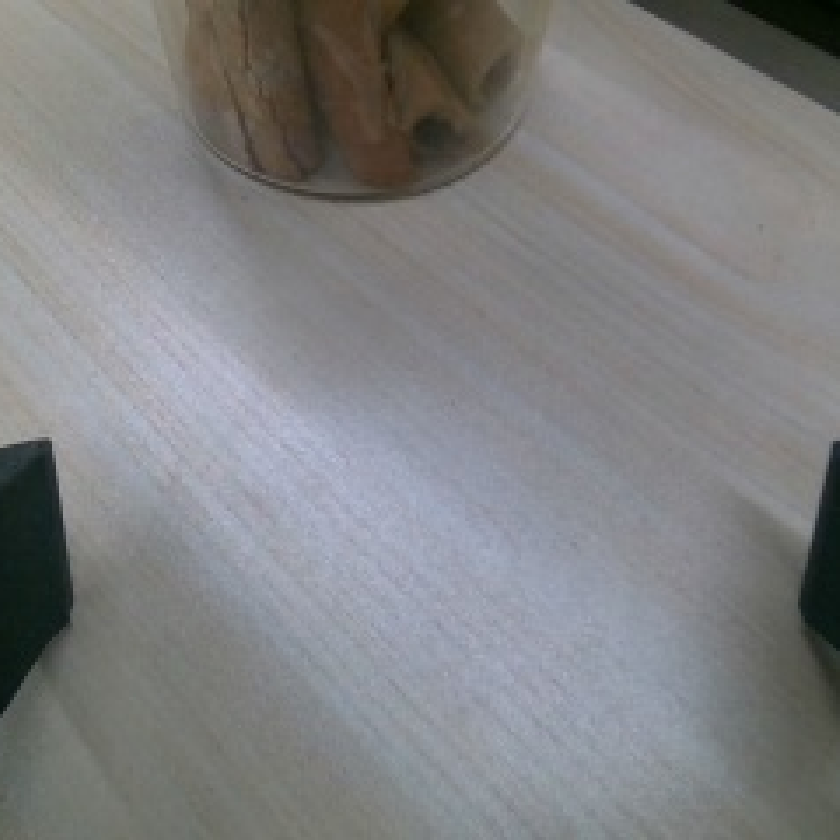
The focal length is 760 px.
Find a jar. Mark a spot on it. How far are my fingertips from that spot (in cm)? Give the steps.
Where the fingertips would meet: at (426, 463), depth ~ 11.2 cm
Jar: at (355, 96), depth ~ 11.1 cm
Forward = object depth - fingertip depth = 11.1 - 11.2 = -0.1 cm
Right of the fingertips ~ -1.0 cm
Down from the fingertips ~ -5.4 cm
Total distance = sqrt(forward**2 + right**2 + down**2) = sqrt((-0.1)**2 + (-1.0)**2 + (-5.4)**2) = 5.5 cm
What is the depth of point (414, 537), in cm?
10.1
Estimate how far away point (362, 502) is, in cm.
10.3
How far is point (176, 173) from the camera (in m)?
0.130
